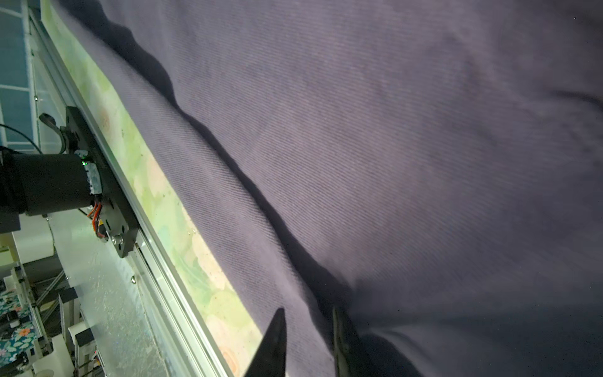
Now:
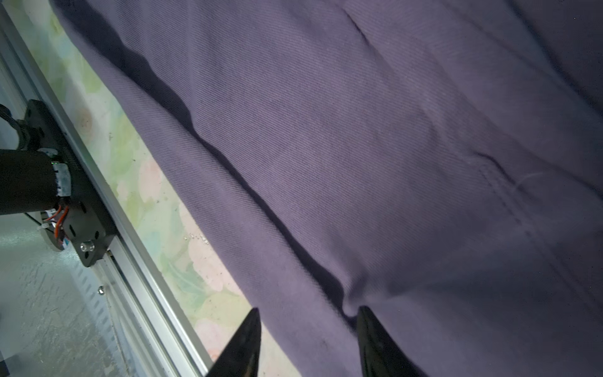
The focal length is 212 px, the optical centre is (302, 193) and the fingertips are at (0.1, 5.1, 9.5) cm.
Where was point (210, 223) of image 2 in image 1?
[202, 214]
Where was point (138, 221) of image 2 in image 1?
[152, 216]
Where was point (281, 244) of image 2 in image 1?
[271, 240]
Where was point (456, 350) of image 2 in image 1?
out of view
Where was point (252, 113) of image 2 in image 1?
[229, 86]
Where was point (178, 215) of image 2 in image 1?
[180, 210]
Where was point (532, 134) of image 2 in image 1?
out of view
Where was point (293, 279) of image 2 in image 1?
[287, 284]
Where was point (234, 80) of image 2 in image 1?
[208, 48]
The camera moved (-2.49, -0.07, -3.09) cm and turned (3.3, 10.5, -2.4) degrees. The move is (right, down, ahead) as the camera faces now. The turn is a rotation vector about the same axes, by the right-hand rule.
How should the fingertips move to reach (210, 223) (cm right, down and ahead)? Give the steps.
Match in image 1: (202, 214)
Lens distortion: small
Corrected for the turn = (202, 214) rotated by (-3.3, -10.5, 2.4) degrees = (147, 224)
Shift in x = 147 − 210 = -63 px
Pixels from centre = 147 − 302 = -155 px
Depth = (focal length × move right − pixels from centre × move ahead) ÷ shift = (212 × (-2.49) − (-155) × (-3.09)) ÷ (-63) = (-527.88 − 478.95) ÷ (-63) = -1006.83 ÷ (-63) = 16.0 cm
Right of the camera = (x − centre x) × depth ÷ focal length = (210 − 302) × 16.0 ÷ 212 = -6.9 cm
Down from the camera = (y − centre y) × depth ÷ focal length = (223 − 193) × 16.0 ÷ 212 = 2.3 cm
Offset = (right, down, depth) − fingertips = (-6.9, 2.3, 16.0) − (0.1, 5.1, 9.5) = (-7.0, -2.8, 6.5) cm
Between the fingers? no
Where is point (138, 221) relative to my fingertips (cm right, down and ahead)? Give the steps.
Match in image 1: (152, 216)
Lens distortion: small
Corrected for the turn = (152, 216) rotated by (-3.3, -10.5, 2.4) degrees = (81, 225)
Shift in x = 81 − 138 = -57 px
Pixels from centre = 81 − 302 = -221 px
Depth = (focal length × move right − pixels from centre × move ahead) ÷ shift = (212 × (-2.49) − (-221) × (-3.09)) ÷ (-57) = (-527.88 − 682.89) ÷ (-57) = -1210.77 ÷ (-57) = 21.2 cm
Right of the camera ≈ -16.6 cm
Down from the camera ≈ 2.6 cm
Offset = (right, down, depth) − fingertips = (-16.6, 2.6, 21.2) − (0.1, 5.1, 9.5) = (-16.7, -2.5, 11.7) cm
Between the fingers? no
